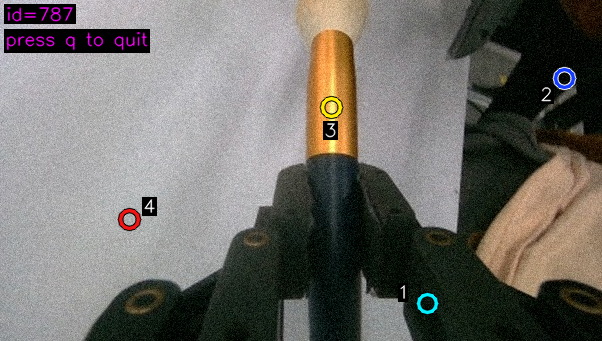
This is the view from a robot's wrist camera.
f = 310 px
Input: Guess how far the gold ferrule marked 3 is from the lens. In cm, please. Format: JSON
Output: {"estimate_cm": 8.8}
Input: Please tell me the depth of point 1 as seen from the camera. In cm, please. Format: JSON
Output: {"estimate_cm": 6.3}
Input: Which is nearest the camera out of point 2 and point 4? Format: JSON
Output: {"estimate": "point 4"}
